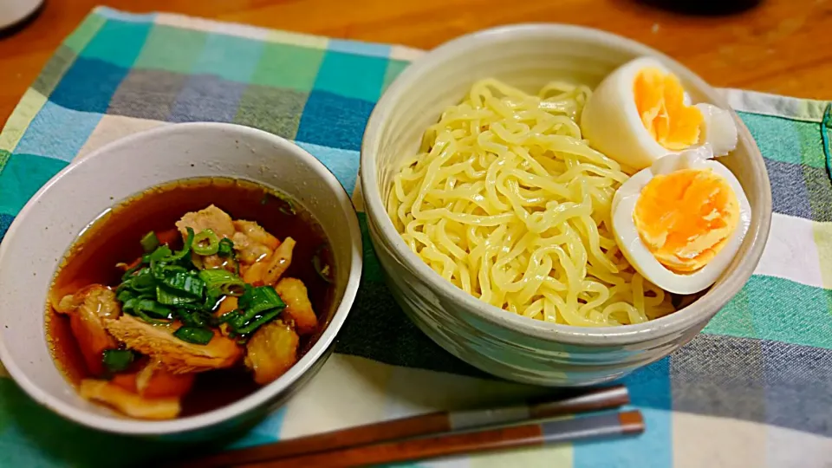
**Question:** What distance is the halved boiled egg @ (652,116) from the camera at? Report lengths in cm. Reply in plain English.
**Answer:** Roughly 37.2 centimeters.

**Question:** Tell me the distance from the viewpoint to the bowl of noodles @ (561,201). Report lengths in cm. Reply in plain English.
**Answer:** I'd say 36.9 centimeters.

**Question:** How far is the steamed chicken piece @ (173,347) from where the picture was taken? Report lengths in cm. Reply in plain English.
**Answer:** Roughly 34.4 centimeters.

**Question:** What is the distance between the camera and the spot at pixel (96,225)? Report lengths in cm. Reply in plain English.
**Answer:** Depth: 37.6 centimeters.

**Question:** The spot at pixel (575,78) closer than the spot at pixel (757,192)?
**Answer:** no

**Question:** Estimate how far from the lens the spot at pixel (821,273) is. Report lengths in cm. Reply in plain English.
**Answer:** Maybe 39.8 centimeters.

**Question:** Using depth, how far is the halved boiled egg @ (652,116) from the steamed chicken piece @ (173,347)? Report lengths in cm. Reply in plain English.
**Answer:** Just about 20.2 centimeters.

